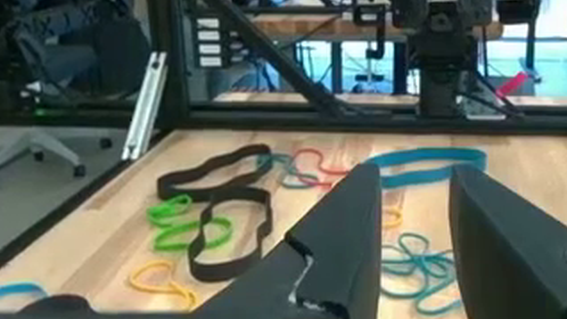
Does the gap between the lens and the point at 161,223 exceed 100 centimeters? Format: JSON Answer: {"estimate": false}
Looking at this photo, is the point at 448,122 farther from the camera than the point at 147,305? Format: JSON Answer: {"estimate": true}
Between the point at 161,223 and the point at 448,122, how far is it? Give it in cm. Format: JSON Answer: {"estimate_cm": 38.5}
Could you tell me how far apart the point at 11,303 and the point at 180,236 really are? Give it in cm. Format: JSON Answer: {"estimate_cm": 13.6}
